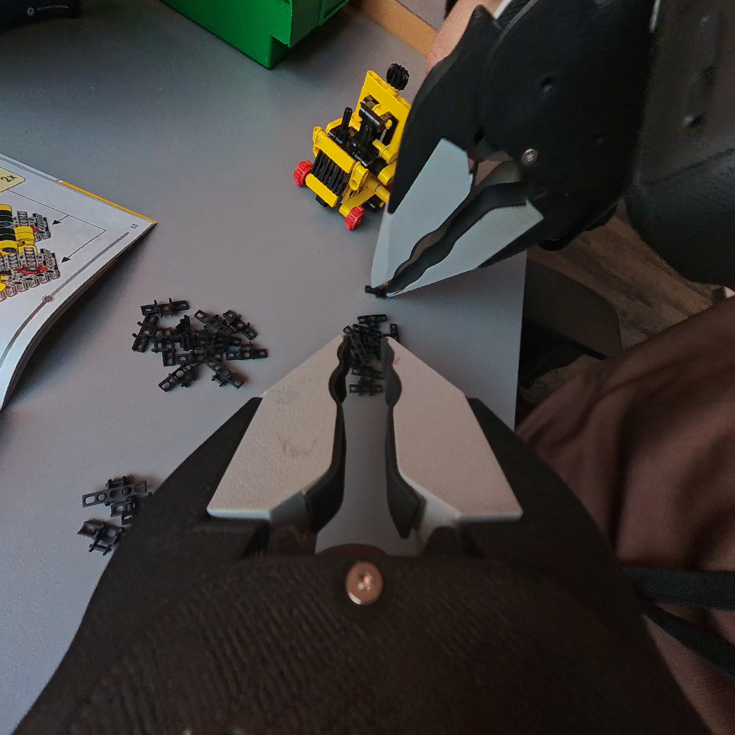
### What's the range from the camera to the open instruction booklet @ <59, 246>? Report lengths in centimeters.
14.8 centimeters

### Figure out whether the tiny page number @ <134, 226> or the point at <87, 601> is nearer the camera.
the point at <87, 601>

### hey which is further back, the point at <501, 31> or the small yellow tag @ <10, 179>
the small yellow tag @ <10, 179>

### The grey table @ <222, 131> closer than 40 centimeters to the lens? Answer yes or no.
yes

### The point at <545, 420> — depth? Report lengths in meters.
0.271 meters

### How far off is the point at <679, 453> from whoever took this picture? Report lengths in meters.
0.188 meters

